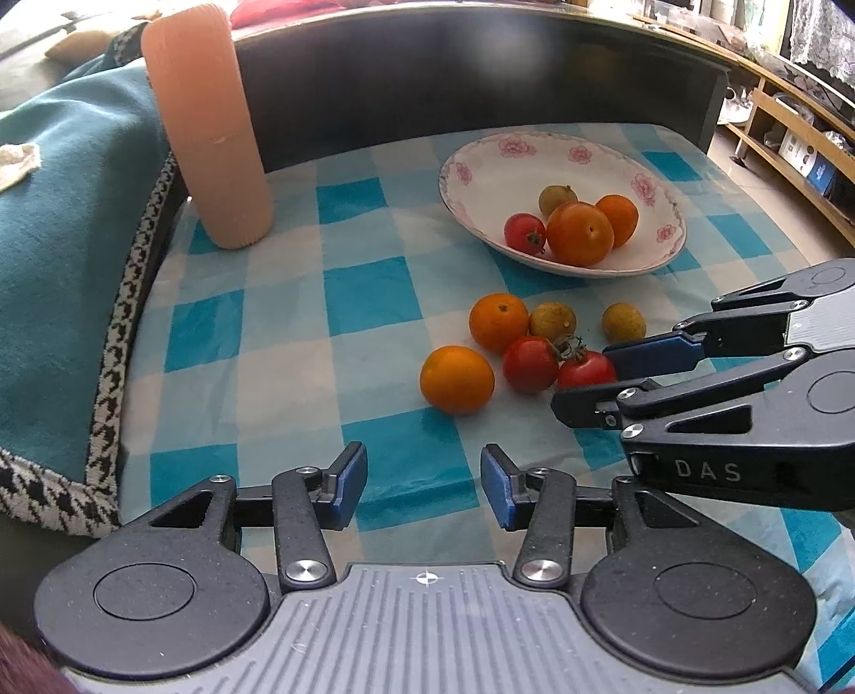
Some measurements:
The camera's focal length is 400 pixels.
Would a gripper entering from the left border of the photo reach the ribbed peach cylinder located at x=209, y=104 sooner than one entering from the right border? Answer: yes
If the orange fruit located at x=455, y=379 is nudged a bit to the right in the camera view, does the horizontal gap between it and the ribbed peach cylinder located at x=209, y=104 shrink? Answer: no
